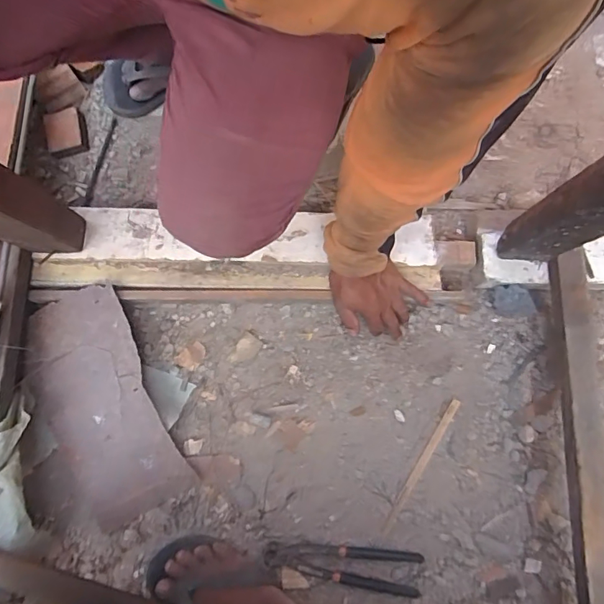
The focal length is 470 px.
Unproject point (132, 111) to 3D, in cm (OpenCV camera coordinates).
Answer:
(-27.4, -30.8, 75.0)

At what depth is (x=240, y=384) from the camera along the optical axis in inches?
28.90

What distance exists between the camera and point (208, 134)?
0.422 m

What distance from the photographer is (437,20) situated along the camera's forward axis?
0.758 feet

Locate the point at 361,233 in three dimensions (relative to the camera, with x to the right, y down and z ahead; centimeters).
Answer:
(7.1, -8.2, 55.3)

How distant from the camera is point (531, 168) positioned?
2.456ft

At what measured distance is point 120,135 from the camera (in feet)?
2.478

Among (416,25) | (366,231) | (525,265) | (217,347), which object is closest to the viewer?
(416,25)

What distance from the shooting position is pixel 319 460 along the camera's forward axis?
0.710m

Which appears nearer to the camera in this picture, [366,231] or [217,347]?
[366,231]

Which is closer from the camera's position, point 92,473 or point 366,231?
point 366,231

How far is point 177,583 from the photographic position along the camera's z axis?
2.155 feet

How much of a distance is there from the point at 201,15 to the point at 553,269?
1.795 feet

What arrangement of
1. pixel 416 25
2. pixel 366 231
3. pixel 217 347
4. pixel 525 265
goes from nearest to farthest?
pixel 416 25 → pixel 366 231 → pixel 525 265 → pixel 217 347

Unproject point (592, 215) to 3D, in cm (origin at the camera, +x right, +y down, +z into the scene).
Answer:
(29.5, -8.7, 46.4)

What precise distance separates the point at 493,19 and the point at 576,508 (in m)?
0.600

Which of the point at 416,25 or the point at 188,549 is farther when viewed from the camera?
the point at 188,549

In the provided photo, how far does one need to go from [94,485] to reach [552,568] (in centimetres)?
67.0

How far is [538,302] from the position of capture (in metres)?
0.679

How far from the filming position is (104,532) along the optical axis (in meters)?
0.699

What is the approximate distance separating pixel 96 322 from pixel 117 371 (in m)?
0.077

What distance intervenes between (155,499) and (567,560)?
59.7 centimetres

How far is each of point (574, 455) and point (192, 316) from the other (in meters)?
0.561
